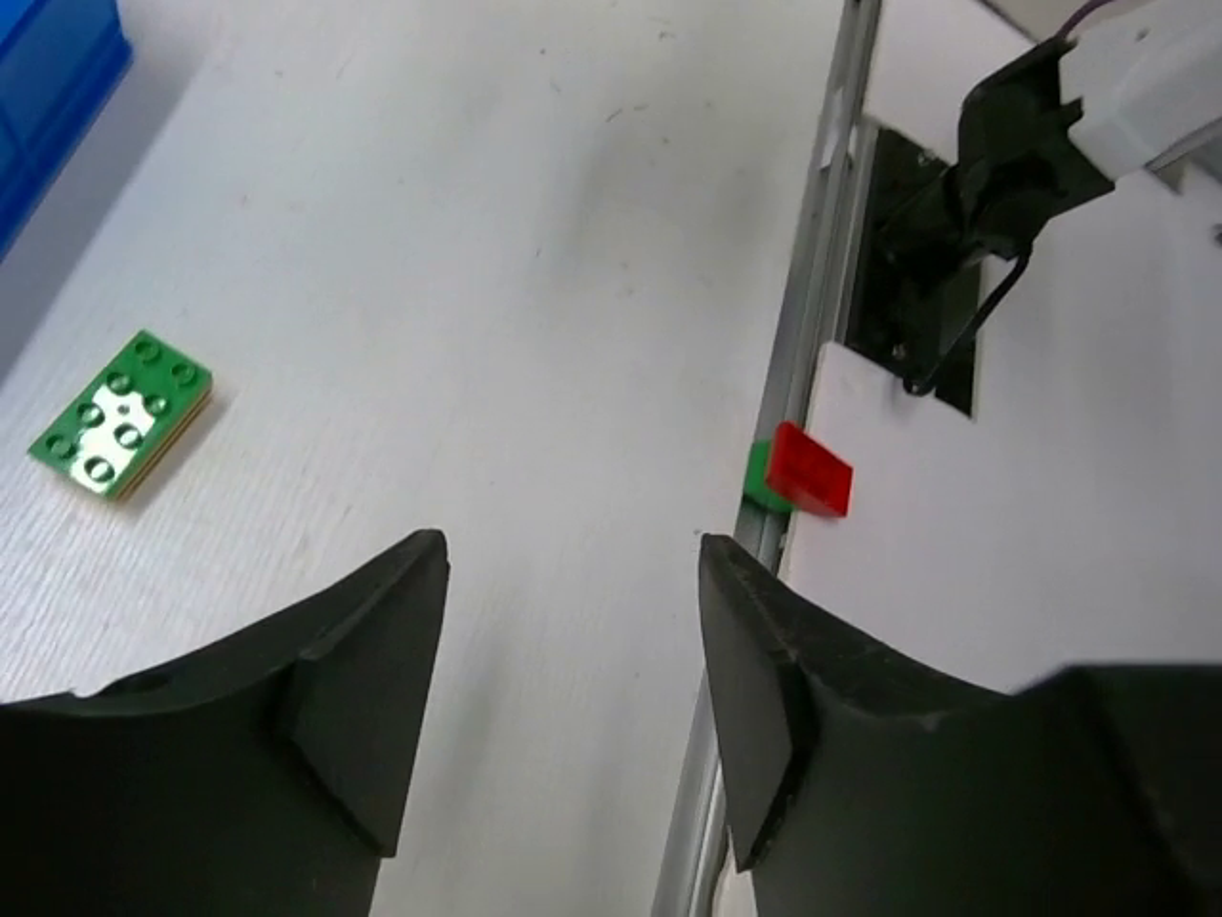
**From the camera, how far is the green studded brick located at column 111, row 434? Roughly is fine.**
Looks like 29 cm.

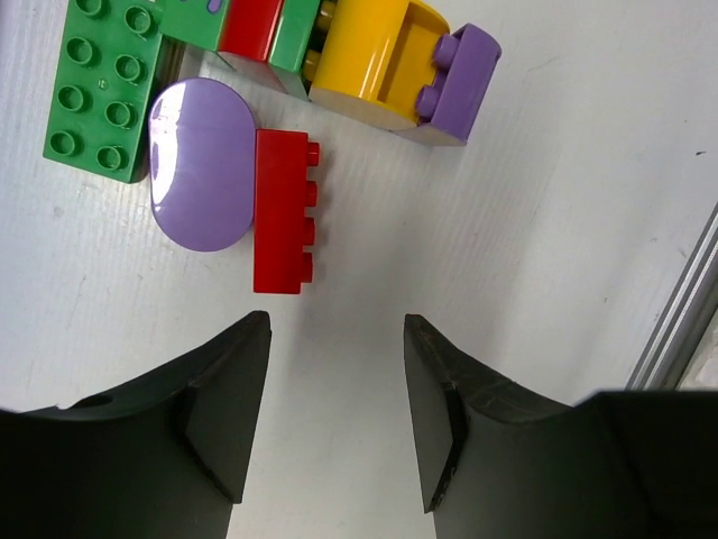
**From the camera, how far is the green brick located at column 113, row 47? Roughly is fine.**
Looks like 15 cm.

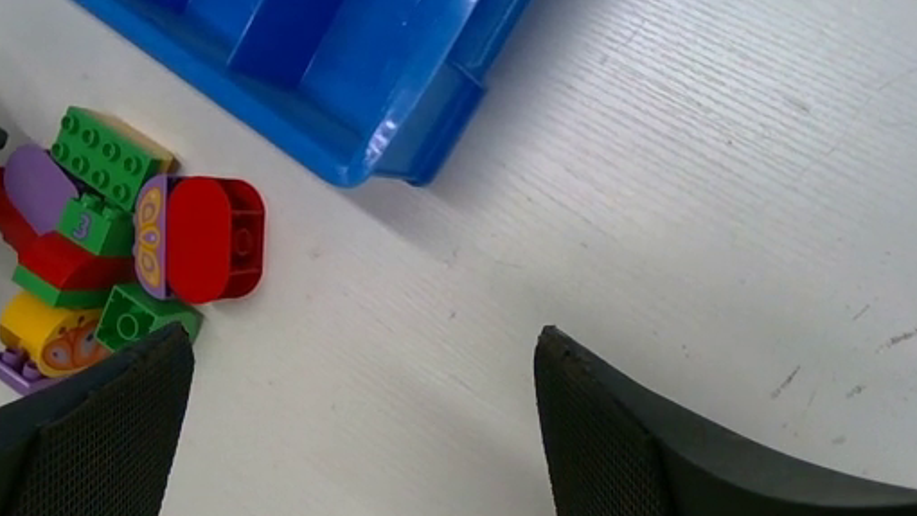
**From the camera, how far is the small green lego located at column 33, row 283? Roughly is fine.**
Looks like 35 cm.

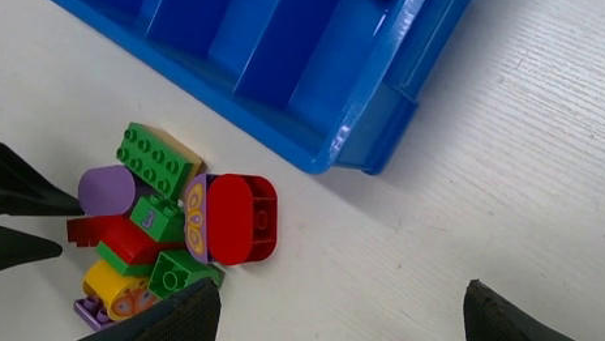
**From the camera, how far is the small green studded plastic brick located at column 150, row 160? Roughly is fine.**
Looks like 38 cm.

